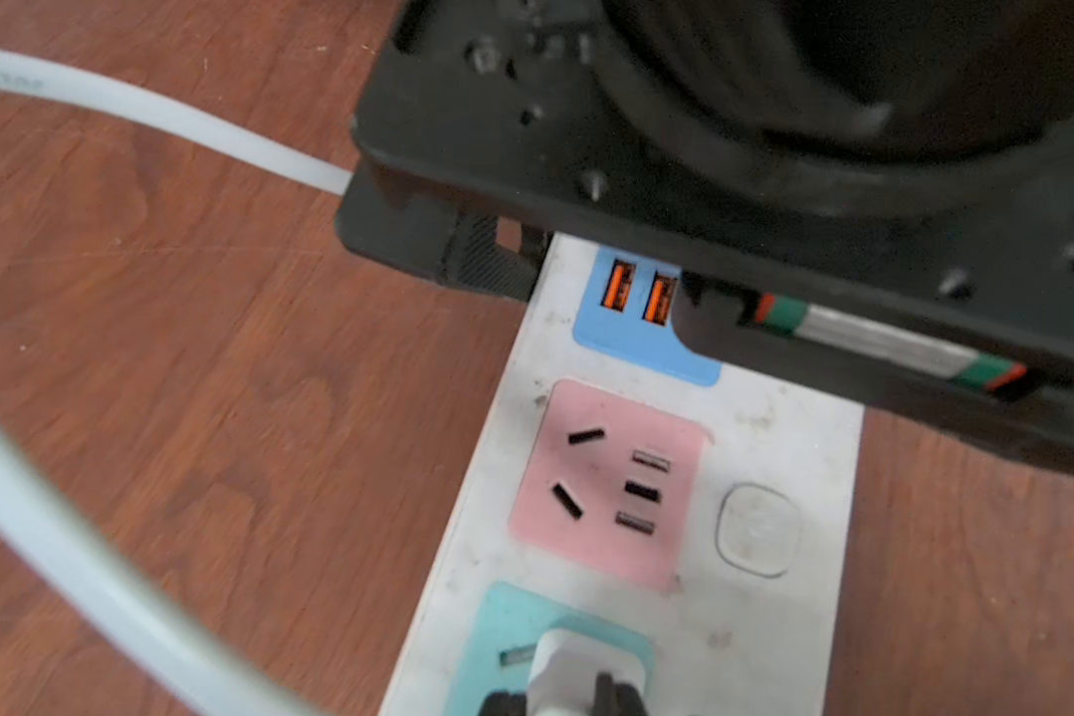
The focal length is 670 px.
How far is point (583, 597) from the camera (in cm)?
13.1
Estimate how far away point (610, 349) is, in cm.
15.2
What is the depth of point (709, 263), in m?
0.074
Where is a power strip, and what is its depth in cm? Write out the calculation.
Pixel: (726, 630)
Endpoints: (452, 516), (829, 654)
Span in the image = √((829 - 452)² + (654 - 516)²) = 401 px
Real span ≈ 7.8 cm
Depth = focal length · real span / span in the image = 670 · 7.8 / 401 = 13.0 cm
